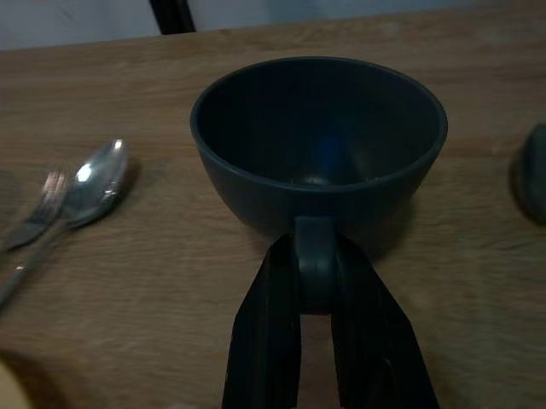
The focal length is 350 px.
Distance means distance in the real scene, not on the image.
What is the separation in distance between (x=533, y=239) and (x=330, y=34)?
10.45 inches

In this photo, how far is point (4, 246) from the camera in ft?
0.655

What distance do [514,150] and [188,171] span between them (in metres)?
0.201

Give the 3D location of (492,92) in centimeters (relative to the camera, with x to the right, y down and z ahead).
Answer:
(15.7, -7.7, 24.5)

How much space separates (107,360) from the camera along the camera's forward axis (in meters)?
0.153

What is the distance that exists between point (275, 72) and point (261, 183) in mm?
78

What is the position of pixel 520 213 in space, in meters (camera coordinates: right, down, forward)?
(0.128, 0.007, 0.176)

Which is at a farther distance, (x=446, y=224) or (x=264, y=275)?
(x=446, y=224)

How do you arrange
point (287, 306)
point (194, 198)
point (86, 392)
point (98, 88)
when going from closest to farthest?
point (287, 306) < point (86, 392) < point (194, 198) < point (98, 88)

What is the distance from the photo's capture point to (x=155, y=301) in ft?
0.555

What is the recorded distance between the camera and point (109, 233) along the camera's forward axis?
204 millimetres

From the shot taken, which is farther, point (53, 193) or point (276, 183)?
point (53, 193)

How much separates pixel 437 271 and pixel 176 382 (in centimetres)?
12.6

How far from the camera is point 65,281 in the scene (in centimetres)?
18.5

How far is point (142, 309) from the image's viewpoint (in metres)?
0.167

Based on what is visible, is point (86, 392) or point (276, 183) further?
point (86, 392)

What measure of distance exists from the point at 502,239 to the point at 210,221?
5.97 inches

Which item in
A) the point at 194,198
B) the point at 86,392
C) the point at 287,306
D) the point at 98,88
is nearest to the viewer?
the point at 287,306

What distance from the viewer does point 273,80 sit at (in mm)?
156

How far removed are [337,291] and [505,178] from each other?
0.161m

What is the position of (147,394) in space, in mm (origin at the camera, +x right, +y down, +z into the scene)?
(-52, 80, 141)

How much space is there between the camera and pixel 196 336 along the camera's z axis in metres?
0.154

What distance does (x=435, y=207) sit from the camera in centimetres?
18.6
